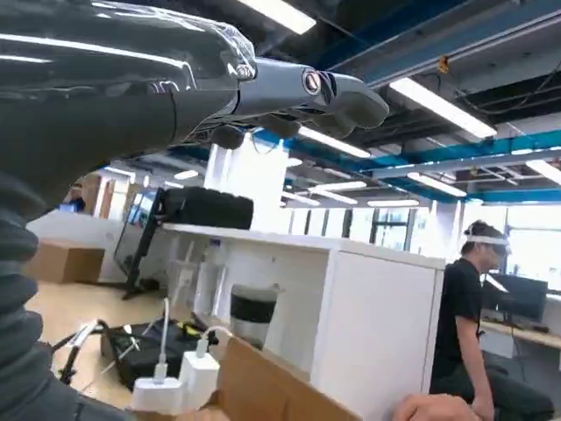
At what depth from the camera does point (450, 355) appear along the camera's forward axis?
70.22 inches

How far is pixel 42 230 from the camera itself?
1.48 meters

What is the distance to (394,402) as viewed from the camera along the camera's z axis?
0.48m

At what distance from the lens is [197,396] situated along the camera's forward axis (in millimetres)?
387

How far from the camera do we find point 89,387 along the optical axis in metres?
0.51

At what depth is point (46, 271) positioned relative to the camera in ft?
4.16

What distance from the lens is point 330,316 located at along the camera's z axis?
0.44m

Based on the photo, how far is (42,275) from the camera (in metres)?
1.26
